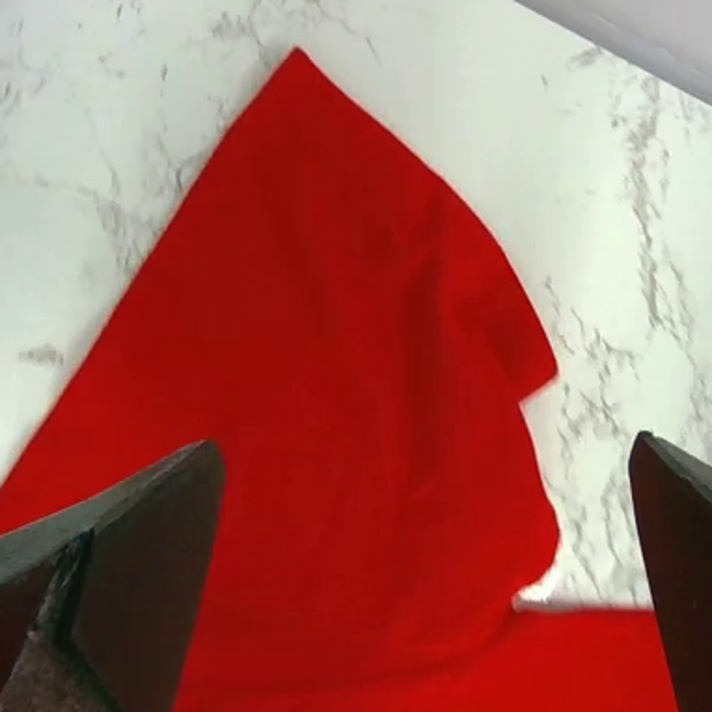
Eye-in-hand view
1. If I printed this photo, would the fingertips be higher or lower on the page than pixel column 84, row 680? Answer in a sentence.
In the photo, the fingertips appear higher than pixel column 84, row 680.
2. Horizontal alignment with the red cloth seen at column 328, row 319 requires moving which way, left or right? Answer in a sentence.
In this image, the red cloth seen at column 328, row 319 sits on the gripper's left.
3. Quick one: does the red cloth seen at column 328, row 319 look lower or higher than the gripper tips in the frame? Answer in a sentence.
The red cloth seen at column 328, row 319 is higher in the frame.
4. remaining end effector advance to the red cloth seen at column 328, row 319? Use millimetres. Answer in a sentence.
The gripper's remaining advance to be level with the red cloth seen at column 328, row 319 is 90 mm.
